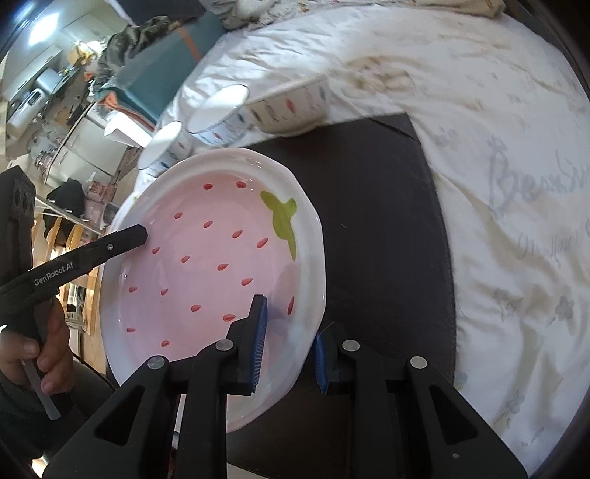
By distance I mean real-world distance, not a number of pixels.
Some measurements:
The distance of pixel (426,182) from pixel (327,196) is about 9.9cm.
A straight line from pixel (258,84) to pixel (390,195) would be 34.8cm long.
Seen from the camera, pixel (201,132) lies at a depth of 27.9cm.
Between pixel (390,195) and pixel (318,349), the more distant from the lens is pixel (390,195).
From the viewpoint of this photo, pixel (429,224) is 16.3cm away.
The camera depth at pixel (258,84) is 35.7cm.
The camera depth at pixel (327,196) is 21.5cm.
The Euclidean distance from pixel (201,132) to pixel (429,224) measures 30.3cm.
